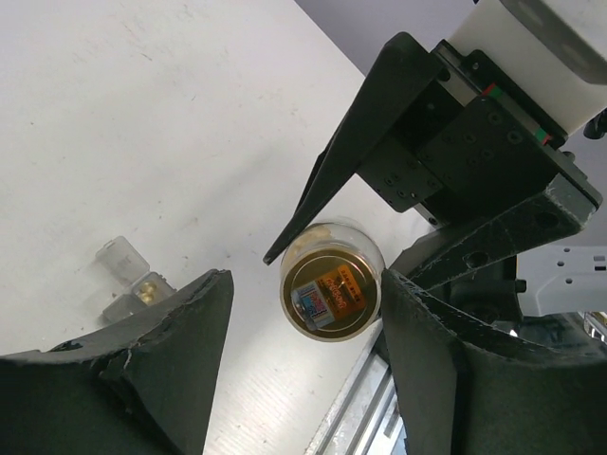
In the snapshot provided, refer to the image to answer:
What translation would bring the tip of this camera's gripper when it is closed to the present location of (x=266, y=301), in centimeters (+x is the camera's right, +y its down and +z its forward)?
(-3.9, 5.6, 24.1)

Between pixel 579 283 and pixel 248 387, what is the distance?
1.032 feet

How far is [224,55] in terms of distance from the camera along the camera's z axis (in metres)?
0.481

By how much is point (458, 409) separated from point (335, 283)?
0.251ft

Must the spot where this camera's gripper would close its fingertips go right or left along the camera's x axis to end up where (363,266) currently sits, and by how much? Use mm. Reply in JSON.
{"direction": "right", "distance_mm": 23}

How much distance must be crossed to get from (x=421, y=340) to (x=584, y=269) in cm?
32.3

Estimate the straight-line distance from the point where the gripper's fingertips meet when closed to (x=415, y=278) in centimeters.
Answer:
5.8

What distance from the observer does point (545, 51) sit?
124 millimetres

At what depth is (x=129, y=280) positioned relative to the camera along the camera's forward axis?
0.332 meters

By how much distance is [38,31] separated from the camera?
1.234 feet

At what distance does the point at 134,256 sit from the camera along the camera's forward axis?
0.323 metres

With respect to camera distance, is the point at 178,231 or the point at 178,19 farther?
the point at 178,19

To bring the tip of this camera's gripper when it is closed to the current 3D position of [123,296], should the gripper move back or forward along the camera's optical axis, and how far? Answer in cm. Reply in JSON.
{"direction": "forward", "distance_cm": 15.9}

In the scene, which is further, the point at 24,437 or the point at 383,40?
the point at 383,40

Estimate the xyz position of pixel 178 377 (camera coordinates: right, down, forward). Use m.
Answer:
(-0.031, 0.037, 0.092)

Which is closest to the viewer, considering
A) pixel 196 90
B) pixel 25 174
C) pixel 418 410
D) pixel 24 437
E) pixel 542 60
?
pixel 24 437

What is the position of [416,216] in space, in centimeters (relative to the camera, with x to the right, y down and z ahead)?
(16.6, -2.2, 54.7)

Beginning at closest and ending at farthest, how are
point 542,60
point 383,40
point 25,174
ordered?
1. point 542,60
2. point 25,174
3. point 383,40

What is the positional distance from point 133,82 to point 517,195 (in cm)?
40.2

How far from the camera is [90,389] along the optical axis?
5.5 centimetres

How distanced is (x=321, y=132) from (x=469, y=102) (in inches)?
15.17

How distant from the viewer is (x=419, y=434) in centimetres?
9.6

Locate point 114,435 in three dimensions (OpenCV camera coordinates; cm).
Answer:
(-3.4, 3.7, 6.7)

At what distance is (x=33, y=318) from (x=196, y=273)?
0.135 metres

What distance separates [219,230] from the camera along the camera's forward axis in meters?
0.394

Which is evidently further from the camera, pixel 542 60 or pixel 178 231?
pixel 178 231

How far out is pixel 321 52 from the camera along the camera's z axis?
1.885ft
